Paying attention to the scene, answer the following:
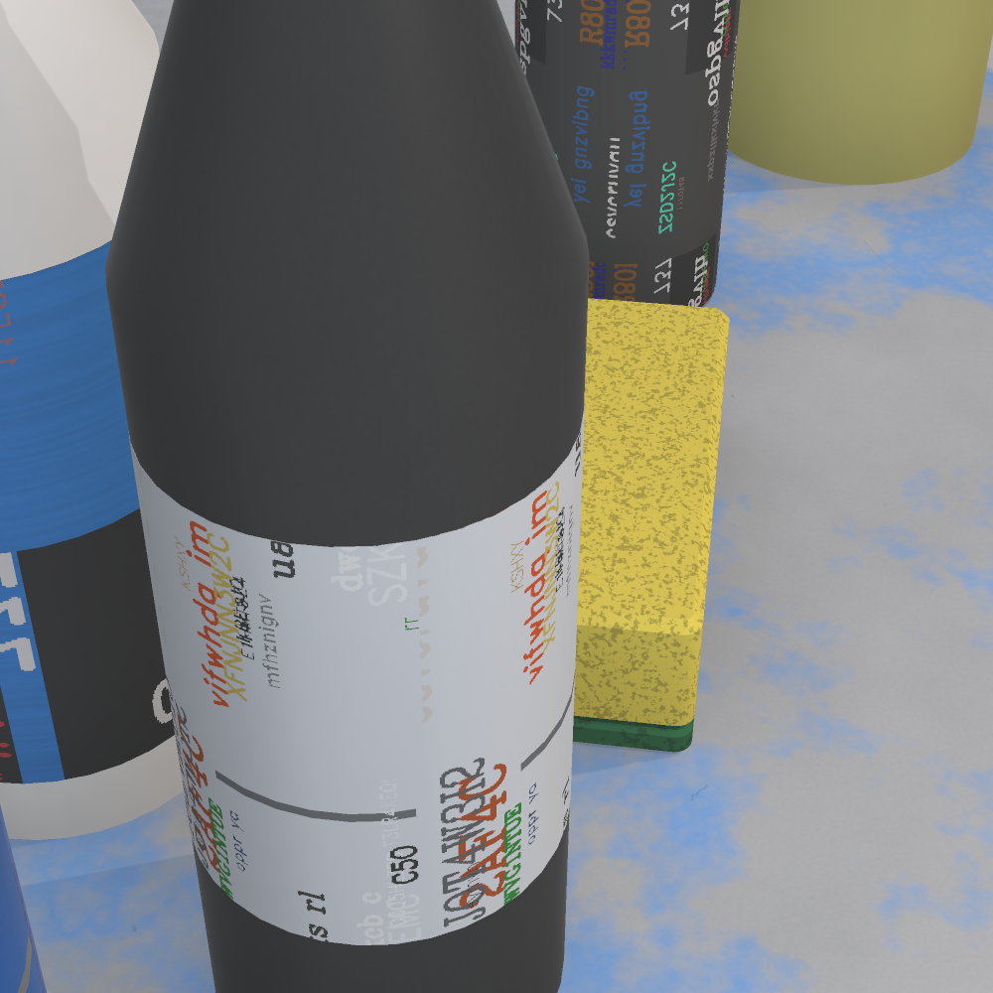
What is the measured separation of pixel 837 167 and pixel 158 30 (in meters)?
2.006

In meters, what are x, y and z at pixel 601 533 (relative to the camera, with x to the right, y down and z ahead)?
(0.020, 0.007, 0.348)

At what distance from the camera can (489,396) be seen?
0.691 feet

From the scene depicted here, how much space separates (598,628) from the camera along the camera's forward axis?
33.1cm

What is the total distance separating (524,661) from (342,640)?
0.092 ft

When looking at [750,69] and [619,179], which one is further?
[750,69]

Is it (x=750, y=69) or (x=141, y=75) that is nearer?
(x=141, y=75)

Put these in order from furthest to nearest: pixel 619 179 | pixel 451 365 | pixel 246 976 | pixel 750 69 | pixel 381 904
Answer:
pixel 750 69 → pixel 619 179 → pixel 246 976 → pixel 381 904 → pixel 451 365

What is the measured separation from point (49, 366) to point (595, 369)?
149 mm

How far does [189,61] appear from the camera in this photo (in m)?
0.199

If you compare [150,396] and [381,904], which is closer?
[150,396]

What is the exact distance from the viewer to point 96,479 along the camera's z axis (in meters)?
0.289

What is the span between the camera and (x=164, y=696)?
12.78 inches

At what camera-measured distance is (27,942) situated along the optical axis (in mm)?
220

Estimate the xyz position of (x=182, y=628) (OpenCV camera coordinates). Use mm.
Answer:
(-41, 17, 240)

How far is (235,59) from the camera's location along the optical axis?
19.4 centimetres

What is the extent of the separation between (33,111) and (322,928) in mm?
123

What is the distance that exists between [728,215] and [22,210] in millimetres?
290

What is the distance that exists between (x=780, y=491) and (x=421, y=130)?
0.231 metres

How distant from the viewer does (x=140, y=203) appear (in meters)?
0.210

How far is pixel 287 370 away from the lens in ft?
0.666

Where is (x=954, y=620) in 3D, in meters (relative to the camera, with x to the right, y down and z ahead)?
(0.095, 0.026, 0.378)

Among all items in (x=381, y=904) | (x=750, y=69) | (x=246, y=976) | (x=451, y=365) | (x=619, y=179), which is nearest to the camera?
(x=451, y=365)
